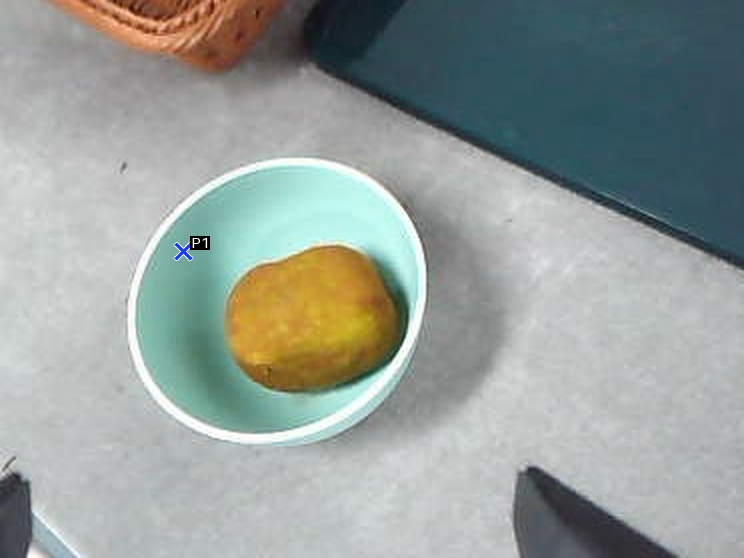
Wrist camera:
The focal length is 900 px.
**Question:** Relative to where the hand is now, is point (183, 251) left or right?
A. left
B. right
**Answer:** A

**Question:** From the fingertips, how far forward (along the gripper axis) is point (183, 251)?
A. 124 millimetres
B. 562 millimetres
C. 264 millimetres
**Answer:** C

